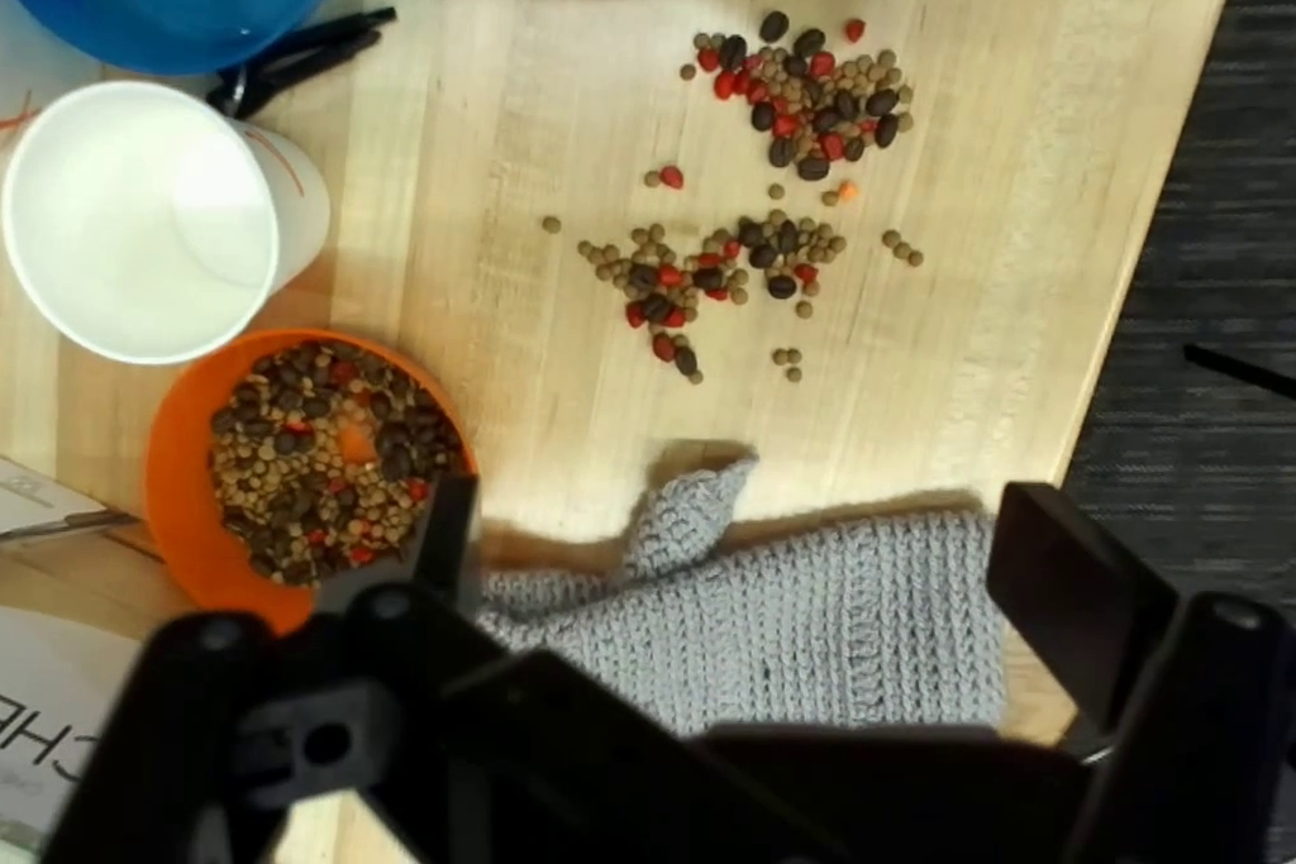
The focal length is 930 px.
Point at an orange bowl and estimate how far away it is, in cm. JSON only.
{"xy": [205, 552], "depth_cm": 34.9}
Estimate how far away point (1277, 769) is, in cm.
8.4
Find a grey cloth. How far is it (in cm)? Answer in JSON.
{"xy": [829, 628], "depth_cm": 37.0}
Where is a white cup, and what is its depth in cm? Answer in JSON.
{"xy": [166, 210], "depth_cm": 33.2}
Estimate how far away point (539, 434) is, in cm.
36.1
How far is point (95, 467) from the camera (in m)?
0.374
